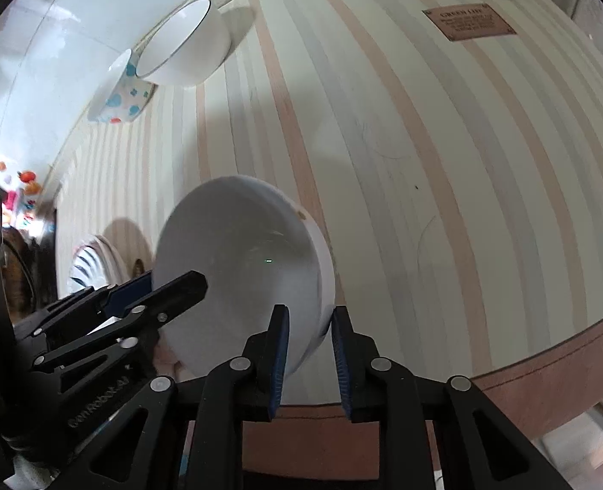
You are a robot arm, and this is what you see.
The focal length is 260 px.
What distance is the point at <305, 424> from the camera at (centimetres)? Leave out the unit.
15.7

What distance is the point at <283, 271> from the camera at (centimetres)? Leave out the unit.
16.9

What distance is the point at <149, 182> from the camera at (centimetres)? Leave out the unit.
24.4

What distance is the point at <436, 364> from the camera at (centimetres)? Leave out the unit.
12.8

